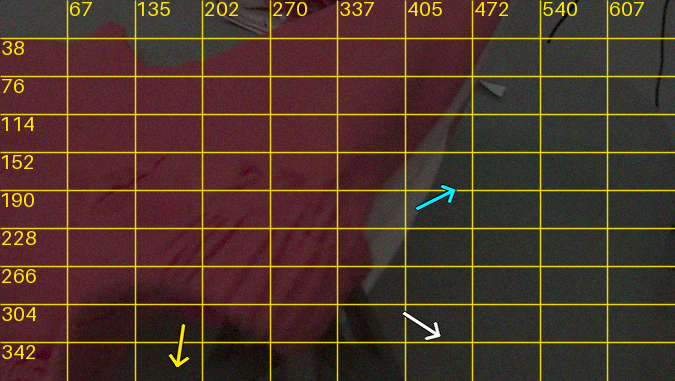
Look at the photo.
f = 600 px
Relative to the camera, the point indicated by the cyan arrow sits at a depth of 34 cm.
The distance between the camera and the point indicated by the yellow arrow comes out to 21 cm.
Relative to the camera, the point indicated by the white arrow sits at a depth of 26 cm.
